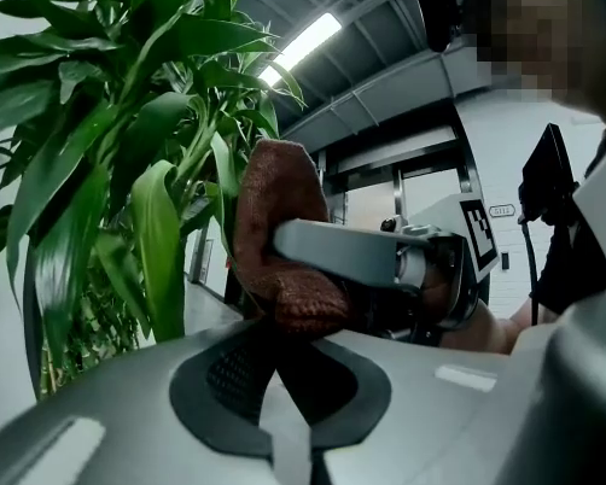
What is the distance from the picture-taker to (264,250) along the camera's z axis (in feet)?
0.356

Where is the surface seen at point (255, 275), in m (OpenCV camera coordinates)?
(-0.028, 0.020, 0.104)

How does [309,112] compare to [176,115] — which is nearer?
[176,115]

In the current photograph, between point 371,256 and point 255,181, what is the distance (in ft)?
0.260

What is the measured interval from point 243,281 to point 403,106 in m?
2.460

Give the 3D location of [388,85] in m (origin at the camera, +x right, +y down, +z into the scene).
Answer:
(0.917, -1.546, 1.414)

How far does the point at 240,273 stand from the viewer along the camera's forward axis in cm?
10.3

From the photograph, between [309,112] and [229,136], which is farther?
[309,112]

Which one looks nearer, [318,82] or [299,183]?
[299,183]

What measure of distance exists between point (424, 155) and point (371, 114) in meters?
0.797

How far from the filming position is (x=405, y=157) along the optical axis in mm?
2041

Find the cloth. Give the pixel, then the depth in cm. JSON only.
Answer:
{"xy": [256, 214], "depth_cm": 10.3}

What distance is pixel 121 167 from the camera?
0.350 ft

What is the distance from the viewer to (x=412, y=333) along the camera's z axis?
0.118 m

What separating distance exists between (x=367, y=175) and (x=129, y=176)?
2.824 m

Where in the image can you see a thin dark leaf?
[118, 269]

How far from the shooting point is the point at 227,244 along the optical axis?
10.7 cm

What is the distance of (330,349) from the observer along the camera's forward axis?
0.074 meters

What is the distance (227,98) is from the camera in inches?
10.53
